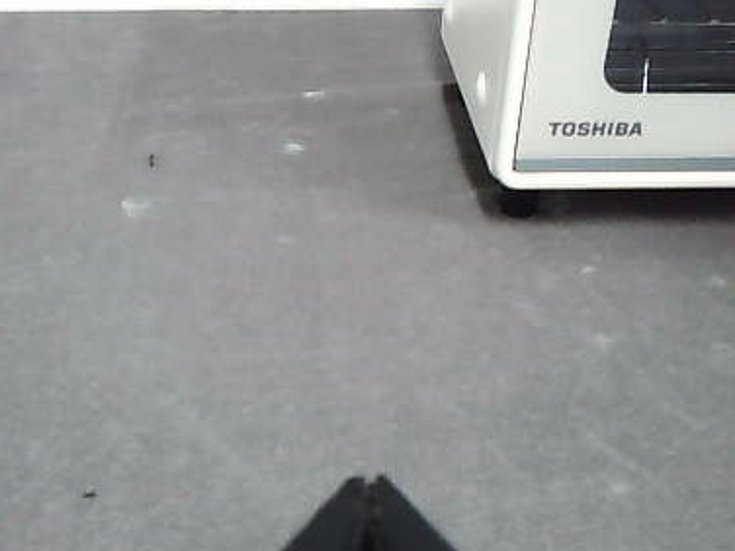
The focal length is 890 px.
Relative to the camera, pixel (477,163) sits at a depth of 18.7 inches.
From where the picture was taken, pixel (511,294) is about 14.6 inches away.
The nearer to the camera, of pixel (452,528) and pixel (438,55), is pixel (452,528).
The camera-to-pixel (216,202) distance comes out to 17.0 inches.
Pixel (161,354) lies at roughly 13.0 inches from the camera.
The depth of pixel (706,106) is 15.1 inches.
